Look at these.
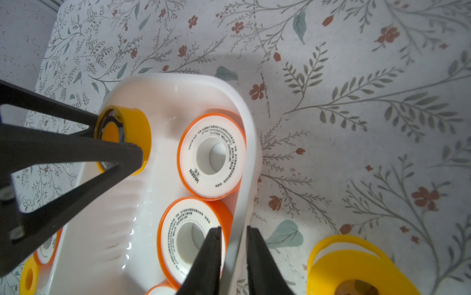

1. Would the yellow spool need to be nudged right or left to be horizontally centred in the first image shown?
left
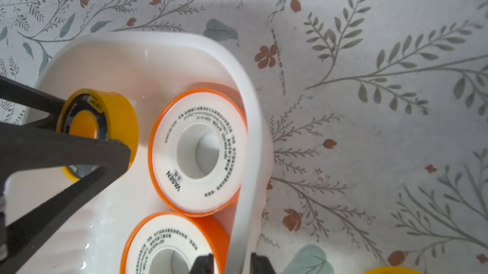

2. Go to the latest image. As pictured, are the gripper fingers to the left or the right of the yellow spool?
right
